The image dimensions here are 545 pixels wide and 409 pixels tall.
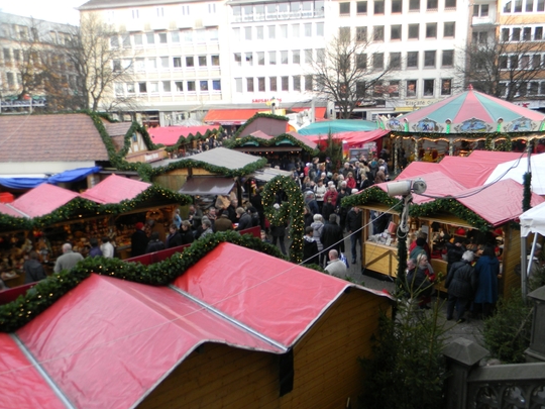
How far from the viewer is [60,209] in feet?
31.7

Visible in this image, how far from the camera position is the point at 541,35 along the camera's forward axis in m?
40.2

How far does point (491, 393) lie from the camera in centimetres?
471

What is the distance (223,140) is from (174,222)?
46.1ft

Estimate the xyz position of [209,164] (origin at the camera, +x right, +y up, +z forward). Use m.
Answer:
(-1.94, 1.24, 14.52)

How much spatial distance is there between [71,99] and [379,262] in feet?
97.7

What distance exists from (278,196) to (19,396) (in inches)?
499

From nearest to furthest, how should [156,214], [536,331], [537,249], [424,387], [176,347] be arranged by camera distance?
[176,347]
[424,387]
[536,331]
[537,249]
[156,214]

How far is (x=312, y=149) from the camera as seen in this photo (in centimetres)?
2212

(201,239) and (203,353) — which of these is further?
(201,239)

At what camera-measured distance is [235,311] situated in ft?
17.3

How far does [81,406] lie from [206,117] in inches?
1628

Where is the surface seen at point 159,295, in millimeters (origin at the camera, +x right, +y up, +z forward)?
(-1361, -1101, 5689)

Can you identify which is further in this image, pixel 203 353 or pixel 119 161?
pixel 119 161

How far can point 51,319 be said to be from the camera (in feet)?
16.0

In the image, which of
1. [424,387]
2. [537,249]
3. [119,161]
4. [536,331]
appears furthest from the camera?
[119,161]

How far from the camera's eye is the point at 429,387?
15.1ft

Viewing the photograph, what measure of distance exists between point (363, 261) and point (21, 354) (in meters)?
7.88

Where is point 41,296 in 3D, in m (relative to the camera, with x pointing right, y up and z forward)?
(-2.50, -1.00, 5.11)

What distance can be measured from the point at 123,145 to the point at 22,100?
43.9 feet

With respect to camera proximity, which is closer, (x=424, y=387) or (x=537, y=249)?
(x=424, y=387)

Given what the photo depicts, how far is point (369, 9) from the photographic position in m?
43.1

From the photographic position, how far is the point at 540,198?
398 inches
